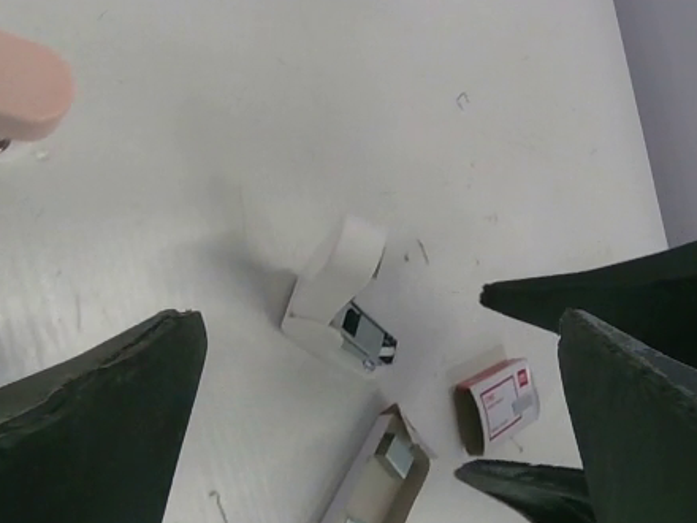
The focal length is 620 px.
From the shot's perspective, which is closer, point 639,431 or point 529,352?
point 639,431

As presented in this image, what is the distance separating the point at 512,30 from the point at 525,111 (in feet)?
0.211

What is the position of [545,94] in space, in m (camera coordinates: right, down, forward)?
(0.162, -0.137, 0.499)

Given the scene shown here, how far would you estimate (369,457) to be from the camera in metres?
0.277

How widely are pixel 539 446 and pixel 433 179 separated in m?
0.193

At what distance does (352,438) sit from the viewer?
0.922 feet

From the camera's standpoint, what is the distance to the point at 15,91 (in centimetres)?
15.5

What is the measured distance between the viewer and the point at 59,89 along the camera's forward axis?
162 mm

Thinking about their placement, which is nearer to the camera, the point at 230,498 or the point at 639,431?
the point at 639,431

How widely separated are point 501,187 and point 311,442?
23.5 cm

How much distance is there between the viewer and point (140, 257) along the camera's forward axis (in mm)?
216

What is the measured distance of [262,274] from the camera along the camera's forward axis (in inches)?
10.04

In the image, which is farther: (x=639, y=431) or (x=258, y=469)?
(x=258, y=469)

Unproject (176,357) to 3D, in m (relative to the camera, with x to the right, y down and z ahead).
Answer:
(-0.037, 0.021, 0.135)

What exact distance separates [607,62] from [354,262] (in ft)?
1.785

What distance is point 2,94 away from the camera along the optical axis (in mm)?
153

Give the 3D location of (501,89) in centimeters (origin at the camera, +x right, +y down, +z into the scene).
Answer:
(11.1, -12.4, 44.0)

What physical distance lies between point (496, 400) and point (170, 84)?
238 millimetres

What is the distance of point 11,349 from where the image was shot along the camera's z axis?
183mm

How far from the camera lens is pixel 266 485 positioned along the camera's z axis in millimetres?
243

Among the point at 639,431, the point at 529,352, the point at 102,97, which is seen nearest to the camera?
the point at 639,431

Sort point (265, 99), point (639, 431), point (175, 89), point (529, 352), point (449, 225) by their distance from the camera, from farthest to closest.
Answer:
point (529, 352), point (449, 225), point (265, 99), point (175, 89), point (639, 431)

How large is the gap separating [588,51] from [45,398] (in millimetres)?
619
